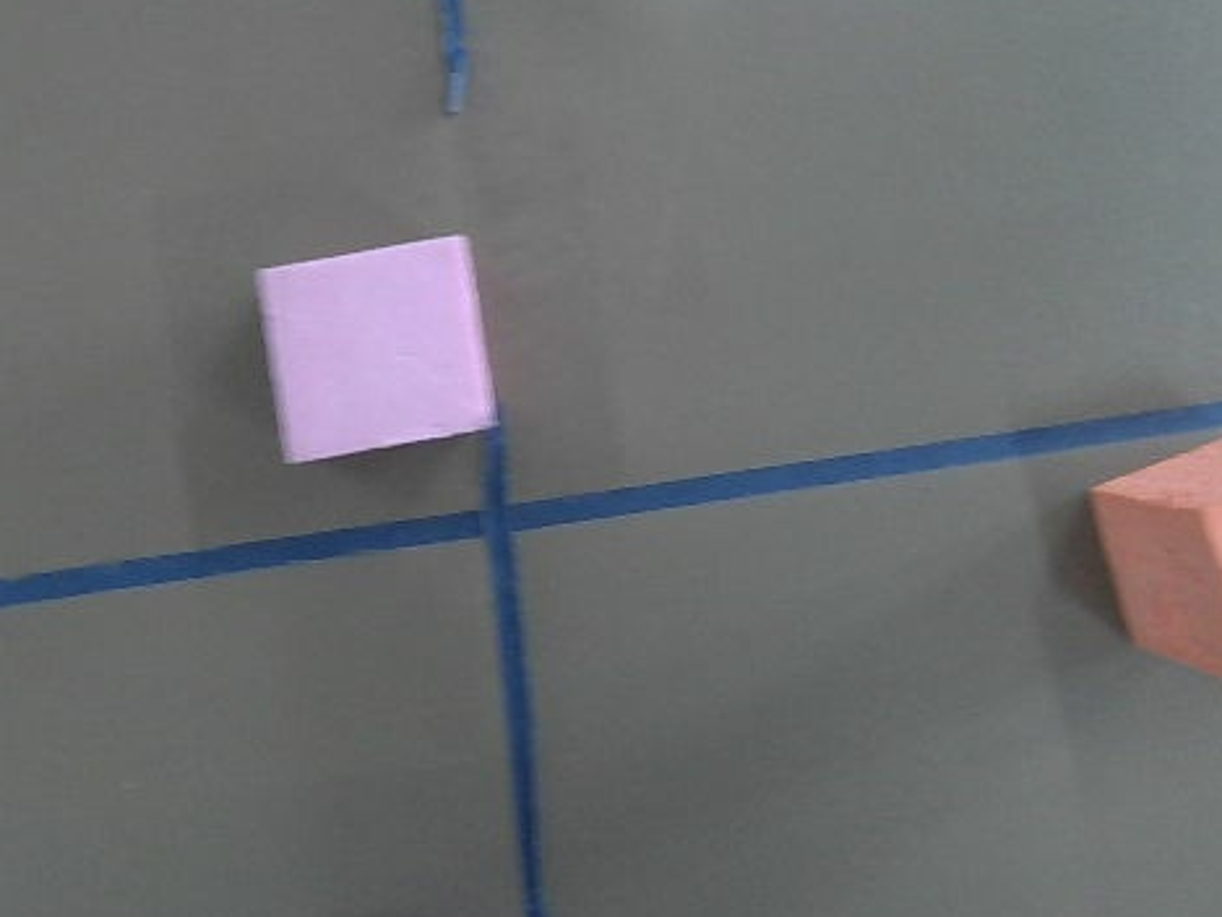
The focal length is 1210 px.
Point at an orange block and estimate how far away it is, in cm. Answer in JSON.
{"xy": [1210, 558], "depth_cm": 39.1}
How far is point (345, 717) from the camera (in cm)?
42.0
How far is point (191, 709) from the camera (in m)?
0.415
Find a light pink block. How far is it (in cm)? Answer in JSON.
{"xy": [379, 347], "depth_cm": 36.4}
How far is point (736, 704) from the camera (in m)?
0.434
